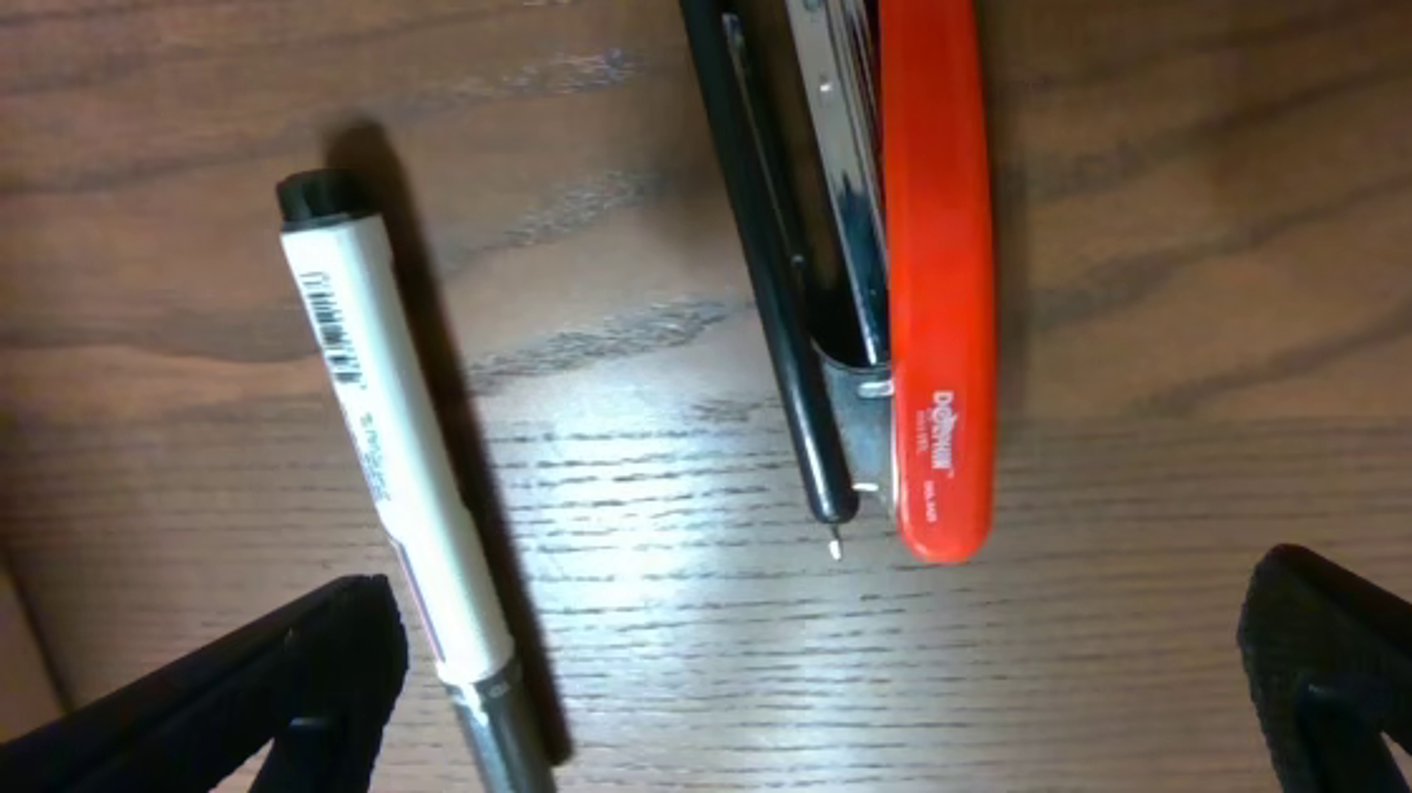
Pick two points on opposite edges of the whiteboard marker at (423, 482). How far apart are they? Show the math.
Real span ≈ 1.4 cm
Edge pixels: (373, 499), (451, 473)
Span in the image = √((451 - 373)² + (499 - 473)²) = 82 px
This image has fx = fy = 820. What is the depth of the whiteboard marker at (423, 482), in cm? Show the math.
Distance = focal length · real span / span in the image = 820 · 1.4 / 82 = 14.0 cm
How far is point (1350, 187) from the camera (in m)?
0.130
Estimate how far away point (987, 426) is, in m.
0.127
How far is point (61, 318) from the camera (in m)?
0.161
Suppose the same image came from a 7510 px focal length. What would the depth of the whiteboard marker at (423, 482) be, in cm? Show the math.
Distance = focal length · real span / span in the image = 7510 · 1.4 / 82 = 128.2 cm
